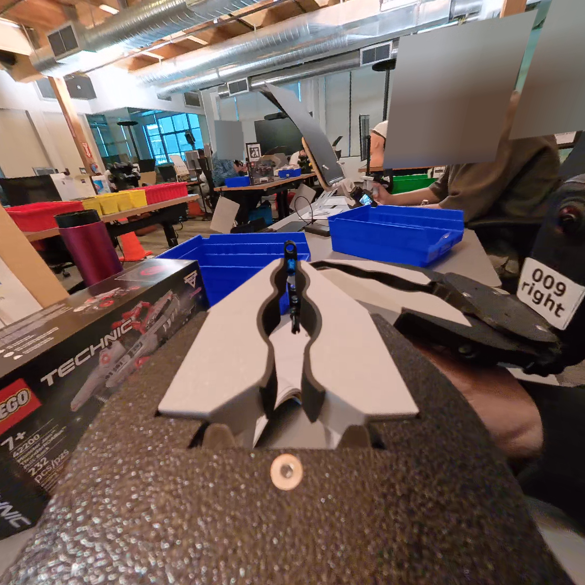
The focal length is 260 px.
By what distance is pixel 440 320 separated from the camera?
0.457ft

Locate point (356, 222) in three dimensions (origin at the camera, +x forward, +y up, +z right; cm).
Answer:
(68.0, 18.0, 16.5)

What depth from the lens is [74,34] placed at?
12.066 ft

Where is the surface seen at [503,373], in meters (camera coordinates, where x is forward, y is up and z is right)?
(0.172, -0.053, 0.136)

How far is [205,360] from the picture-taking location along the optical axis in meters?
0.078

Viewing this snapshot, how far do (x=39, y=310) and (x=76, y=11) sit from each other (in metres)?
6.953

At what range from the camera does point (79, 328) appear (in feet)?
0.781

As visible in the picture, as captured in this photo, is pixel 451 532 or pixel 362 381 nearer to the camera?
pixel 451 532

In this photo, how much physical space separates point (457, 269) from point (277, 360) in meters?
0.484

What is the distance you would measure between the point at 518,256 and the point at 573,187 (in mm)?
905

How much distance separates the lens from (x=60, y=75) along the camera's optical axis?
4.478 m

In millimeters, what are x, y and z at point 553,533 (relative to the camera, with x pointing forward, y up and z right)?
(196, -176, 191)

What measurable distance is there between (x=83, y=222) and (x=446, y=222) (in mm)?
804

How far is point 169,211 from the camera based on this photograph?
2.030m

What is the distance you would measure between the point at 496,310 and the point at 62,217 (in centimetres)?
52.9

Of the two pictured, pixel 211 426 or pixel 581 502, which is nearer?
pixel 211 426

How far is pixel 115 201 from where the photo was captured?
5.339 feet

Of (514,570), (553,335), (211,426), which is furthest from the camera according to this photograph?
(553,335)

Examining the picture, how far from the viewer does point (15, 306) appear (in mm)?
293

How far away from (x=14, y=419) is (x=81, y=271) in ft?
0.952

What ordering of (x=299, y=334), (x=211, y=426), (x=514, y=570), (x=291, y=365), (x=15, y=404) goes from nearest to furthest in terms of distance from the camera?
(x=514, y=570) → (x=211, y=426) → (x=15, y=404) → (x=291, y=365) → (x=299, y=334)

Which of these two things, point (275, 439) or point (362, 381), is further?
point (275, 439)

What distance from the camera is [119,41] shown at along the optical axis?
3.657 meters
